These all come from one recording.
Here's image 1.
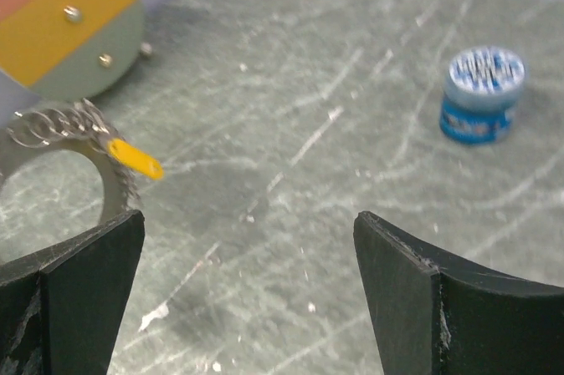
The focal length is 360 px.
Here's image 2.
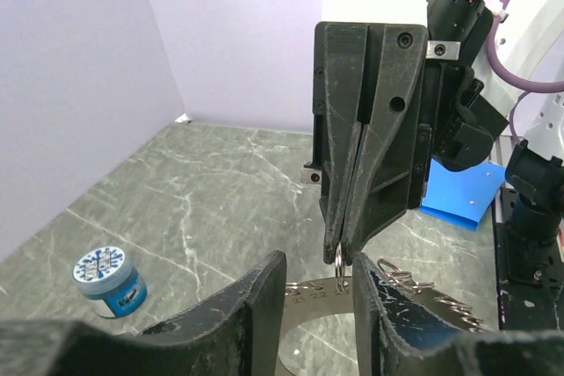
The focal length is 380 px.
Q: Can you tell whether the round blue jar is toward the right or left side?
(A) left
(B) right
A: (A)
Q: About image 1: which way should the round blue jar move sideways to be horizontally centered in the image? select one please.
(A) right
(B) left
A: (B)
